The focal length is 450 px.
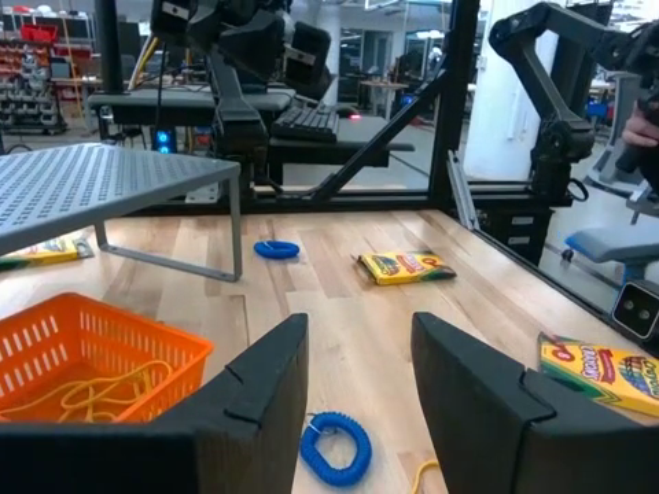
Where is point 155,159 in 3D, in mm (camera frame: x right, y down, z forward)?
(-178, -89, 451)

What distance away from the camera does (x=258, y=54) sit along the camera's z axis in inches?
17.56

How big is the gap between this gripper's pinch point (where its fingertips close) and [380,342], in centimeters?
31.1

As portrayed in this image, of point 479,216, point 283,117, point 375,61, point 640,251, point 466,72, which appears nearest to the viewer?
point 640,251

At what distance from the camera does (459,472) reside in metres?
0.080

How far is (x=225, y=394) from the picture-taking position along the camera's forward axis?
6.5cm

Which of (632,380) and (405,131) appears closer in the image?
(632,380)

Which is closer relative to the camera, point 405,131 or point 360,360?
point 360,360

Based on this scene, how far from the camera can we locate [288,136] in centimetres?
108.2

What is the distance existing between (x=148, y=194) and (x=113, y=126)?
3.105 ft

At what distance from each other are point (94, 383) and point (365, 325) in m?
0.239

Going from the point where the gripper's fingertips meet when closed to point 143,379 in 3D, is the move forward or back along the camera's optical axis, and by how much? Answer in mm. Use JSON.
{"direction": "forward", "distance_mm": 212}

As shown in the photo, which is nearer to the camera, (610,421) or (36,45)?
(610,421)

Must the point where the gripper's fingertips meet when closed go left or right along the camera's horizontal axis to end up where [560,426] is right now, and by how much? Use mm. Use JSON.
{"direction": "right", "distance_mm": 21}

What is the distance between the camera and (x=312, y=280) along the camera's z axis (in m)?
0.521

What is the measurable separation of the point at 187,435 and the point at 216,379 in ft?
0.121

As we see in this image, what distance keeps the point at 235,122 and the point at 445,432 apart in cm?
65.0

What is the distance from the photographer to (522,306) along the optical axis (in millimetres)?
484

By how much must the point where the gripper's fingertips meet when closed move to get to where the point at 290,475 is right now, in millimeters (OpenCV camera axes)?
(-15, 21, -30)

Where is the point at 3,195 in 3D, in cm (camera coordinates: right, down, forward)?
(-23.6, -3.7, 31.6)

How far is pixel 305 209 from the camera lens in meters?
0.763

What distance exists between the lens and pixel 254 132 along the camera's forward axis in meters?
0.695

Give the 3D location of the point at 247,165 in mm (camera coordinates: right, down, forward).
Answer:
(-134, -134, 729)

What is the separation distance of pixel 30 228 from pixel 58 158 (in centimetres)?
19.0

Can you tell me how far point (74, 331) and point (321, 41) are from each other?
1.164 ft

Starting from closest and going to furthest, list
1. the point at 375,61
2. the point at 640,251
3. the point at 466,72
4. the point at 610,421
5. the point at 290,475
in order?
the point at 610,421
the point at 290,475
the point at 640,251
the point at 466,72
the point at 375,61

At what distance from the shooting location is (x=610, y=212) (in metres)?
3.140
